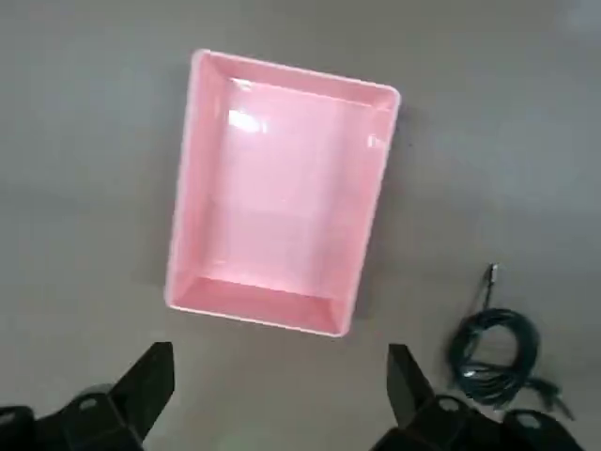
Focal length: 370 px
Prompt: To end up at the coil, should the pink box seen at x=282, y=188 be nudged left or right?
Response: right

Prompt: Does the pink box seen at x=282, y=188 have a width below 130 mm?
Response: no

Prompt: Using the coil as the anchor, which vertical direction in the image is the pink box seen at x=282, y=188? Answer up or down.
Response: up

